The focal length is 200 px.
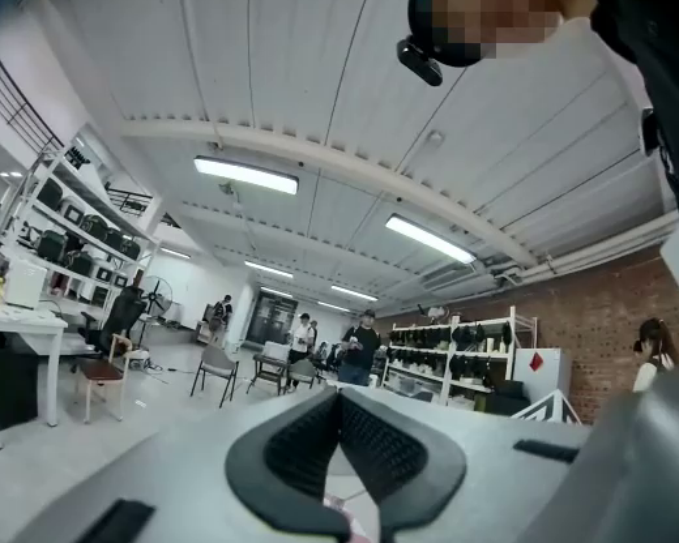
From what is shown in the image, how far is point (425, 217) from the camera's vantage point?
2.372 m

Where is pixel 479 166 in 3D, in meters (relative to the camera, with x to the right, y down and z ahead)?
(1.274, -0.994, 1.501)

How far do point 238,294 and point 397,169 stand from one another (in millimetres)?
4357

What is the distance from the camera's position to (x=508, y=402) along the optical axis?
1.343 meters

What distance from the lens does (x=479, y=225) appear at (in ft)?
6.535

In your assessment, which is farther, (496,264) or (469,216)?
(496,264)

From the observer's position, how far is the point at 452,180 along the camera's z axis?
5.766 feet

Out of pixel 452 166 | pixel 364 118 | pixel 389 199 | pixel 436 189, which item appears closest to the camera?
pixel 364 118

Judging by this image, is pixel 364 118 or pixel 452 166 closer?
pixel 364 118

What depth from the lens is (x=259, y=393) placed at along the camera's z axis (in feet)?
9.131

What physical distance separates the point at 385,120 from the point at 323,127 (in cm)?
54.7

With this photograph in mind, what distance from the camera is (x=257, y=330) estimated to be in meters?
4.798

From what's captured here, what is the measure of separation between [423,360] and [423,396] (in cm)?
94.4

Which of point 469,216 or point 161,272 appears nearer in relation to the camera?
point 469,216

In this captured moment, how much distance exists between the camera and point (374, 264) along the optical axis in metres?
3.861

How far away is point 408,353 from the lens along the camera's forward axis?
3.580 m

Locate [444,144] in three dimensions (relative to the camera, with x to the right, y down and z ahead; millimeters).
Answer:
(888, -1108, 1443)

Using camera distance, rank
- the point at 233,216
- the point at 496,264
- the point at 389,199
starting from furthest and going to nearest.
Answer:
the point at 233,216 > the point at 496,264 > the point at 389,199

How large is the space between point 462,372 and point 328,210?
9.813 ft

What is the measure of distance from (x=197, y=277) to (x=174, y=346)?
177.9 centimetres

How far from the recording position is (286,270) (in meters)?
4.728

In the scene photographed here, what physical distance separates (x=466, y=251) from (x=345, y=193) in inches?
63.28

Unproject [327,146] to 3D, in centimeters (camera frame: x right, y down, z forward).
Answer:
(-11.6, -119.9, 174.9)
